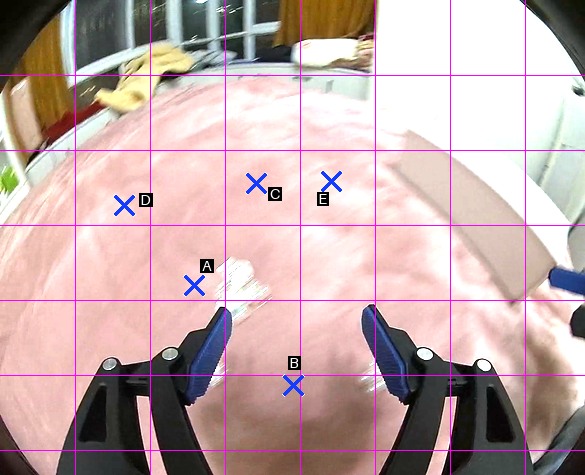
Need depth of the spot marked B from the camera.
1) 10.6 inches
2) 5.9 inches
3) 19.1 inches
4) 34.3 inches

2

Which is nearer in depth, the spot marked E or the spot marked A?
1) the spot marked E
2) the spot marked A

2

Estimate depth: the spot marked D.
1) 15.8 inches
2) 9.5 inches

2

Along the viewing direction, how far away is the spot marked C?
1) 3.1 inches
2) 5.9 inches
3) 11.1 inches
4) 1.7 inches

3

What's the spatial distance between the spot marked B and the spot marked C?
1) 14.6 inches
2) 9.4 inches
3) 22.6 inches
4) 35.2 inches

2

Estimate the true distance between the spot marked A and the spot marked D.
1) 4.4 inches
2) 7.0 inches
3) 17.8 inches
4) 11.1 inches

2

